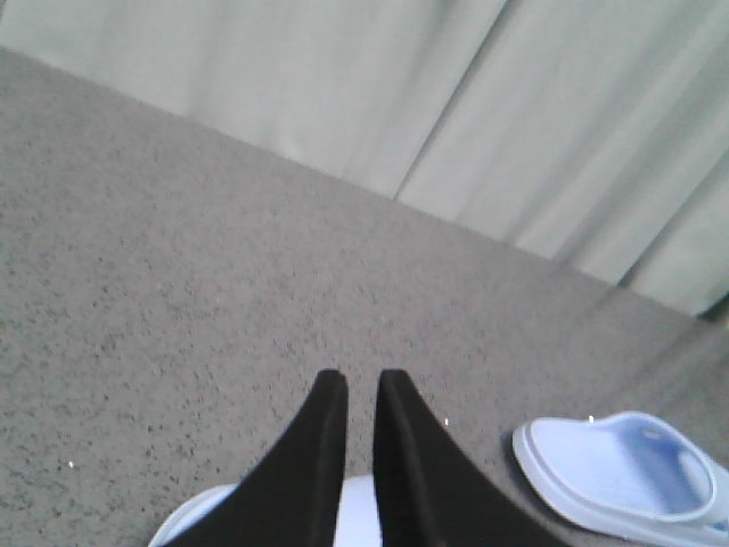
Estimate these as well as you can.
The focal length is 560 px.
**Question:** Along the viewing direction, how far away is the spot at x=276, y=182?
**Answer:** approximately 0.575 metres

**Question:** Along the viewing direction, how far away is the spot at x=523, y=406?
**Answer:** approximately 0.482 metres

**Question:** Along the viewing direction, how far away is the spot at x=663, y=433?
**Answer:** approximately 0.457 metres

